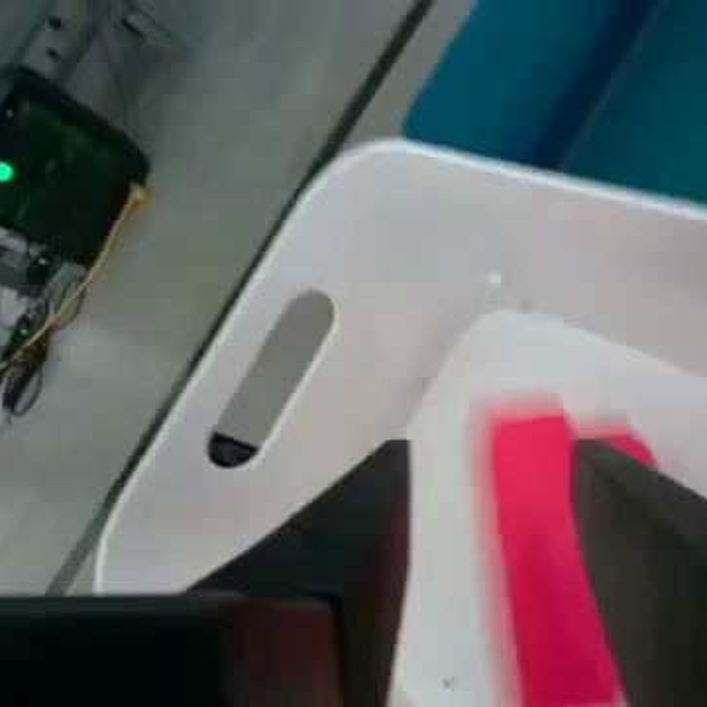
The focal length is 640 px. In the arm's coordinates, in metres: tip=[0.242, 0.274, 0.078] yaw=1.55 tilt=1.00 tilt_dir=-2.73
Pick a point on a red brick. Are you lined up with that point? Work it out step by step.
Red brick: at (546, 560)
Going straight down, the gripper lands at: (642, 555)
Offset right in the image: about -0.009 m
Offset up in the image: about -0.008 m
Image right, in the arm's axes = (cos(yaw), sin(yaw)) = (cos(1.55), sin(1.55)) = (0.021, 1.000)
Image up, in the arm's axes = (-sin(yaw), cos(yaw)) = (-1.000, 0.021)
Move = offset right * image right + offset up * image up = -0.009 * (0.021, 1.000) + (-0.008) * (-1.000, 0.021) = (0.008, -0.009) m
Target = tip + move = (0.242, 0.274) + (0.008, -0.009) = (0.250, 0.265) m
Length of the move = sqrt(0.008^2 + (-0.009)^2) = 0.012 m
Lined up (within 0.02 m)? 0.012 < 0.02, so yes
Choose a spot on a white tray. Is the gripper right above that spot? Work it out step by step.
White tray: at (401, 258)
Going straight down, the gripper lands at: (642, 555)
Offset right in the image: about -0.038 m
Offset up in the image: about 0.075 m
Image right, in the arm's axes = (cos(yaw), sin(yaw)) = (cos(1.55), sin(1.55)) = (0.021, 1.000)
Image up, in the arm's axes = (-sin(yaw), cos(yaw)) = (-1.000, 0.021)
Move = offset right * image right + offset up * image up = -0.038 * (0.021, 1.000) + 0.075 * (-1.000, 0.021) = (-0.076, -0.036) m
Target = tip + move = (0.242, 0.274) + (-0.076, -0.036) = (0.166, 0.238) m
Length of the move = sqrt((-0.076)^2 + (-0.036)^2) = 0.084 m
Lined up (within 0.02 m)? 0.084 >= 0.02, so no
